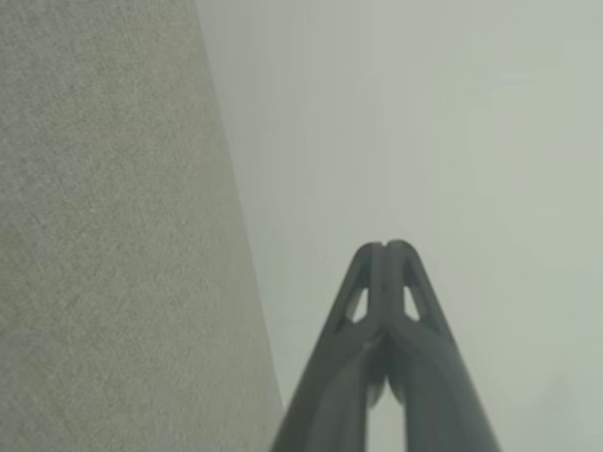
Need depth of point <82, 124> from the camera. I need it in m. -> Roughly 0.227 m.
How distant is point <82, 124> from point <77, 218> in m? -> Roughly 0.040 m.
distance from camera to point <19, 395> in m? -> Roughly 0.199 m.
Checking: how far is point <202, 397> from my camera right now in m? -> Roughly 0.339 m.
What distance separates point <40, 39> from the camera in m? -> Roughly 0.203 m.
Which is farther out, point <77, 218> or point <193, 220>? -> Point <193, 220>.
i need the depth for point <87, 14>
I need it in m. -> Roughly 0.227 m.
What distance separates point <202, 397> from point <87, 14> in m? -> Roughly 0.232 m.
